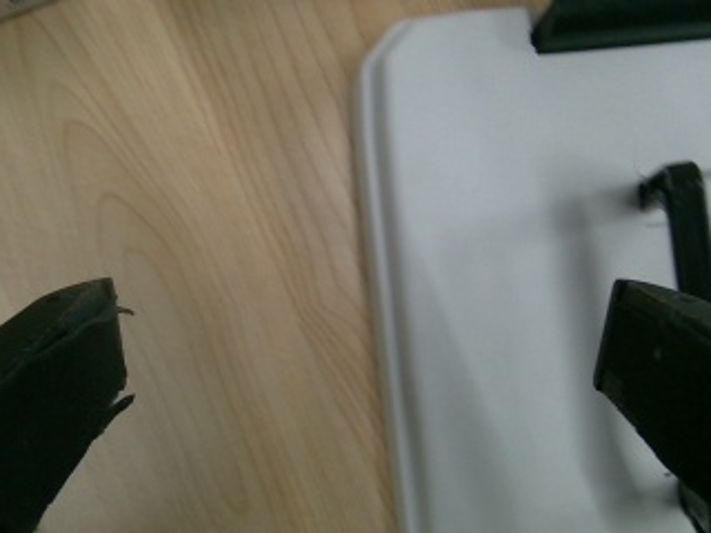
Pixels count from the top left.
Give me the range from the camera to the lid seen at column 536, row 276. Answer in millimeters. Depth: 159mm.
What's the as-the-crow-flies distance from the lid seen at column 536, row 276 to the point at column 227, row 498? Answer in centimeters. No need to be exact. Best guess: 13cm.
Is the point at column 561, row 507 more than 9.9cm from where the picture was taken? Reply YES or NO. YES
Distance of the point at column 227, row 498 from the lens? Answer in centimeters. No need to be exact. The point at column 227, row 498 sits about 17cm away.
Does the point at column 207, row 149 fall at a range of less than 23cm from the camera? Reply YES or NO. YES
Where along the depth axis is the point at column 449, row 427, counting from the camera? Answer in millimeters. The camera is 158mm from the point at column 449, row 427.
